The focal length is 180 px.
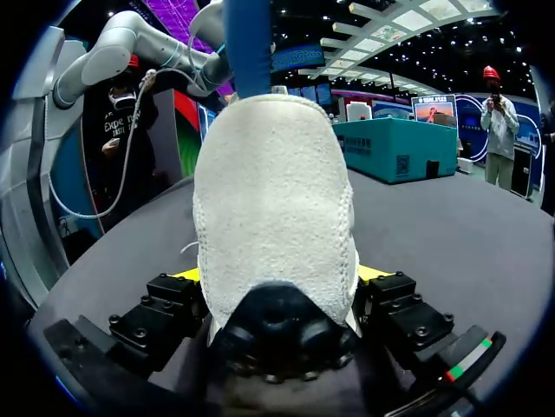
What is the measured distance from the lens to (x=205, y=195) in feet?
0.222

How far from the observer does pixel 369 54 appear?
191.38 inches

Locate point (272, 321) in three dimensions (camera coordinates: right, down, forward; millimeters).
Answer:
(-3, 38, 49)

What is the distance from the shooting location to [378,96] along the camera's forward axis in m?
6.085

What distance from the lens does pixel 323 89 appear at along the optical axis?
6.272 m

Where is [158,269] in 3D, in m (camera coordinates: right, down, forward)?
(-0.134, 0.076, 0.157)

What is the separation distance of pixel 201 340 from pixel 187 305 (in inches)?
1.73

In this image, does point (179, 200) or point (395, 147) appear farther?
point (179, 200)

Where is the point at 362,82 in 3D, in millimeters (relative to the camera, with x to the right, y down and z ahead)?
(3409, -4936, 6021)

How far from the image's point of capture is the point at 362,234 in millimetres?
193

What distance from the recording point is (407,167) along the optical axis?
33.4 centimetres

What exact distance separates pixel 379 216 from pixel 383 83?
8.786 meters

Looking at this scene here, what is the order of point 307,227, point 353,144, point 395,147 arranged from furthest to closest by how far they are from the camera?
1. point 353,144
2. point 395,147
3. point 307,227

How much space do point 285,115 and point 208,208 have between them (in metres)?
0.046

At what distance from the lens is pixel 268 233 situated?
0.061 m

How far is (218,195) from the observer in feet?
0.215

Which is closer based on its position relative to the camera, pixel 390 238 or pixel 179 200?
pixel 390 238

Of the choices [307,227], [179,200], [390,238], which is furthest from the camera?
[179,200]

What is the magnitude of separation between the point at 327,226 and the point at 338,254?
0.44 inches

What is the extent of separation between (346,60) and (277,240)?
8513 mm

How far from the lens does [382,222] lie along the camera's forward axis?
0.691 ft

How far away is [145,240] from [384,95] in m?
8.705

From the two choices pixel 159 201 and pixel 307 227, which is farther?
pixel 159 201
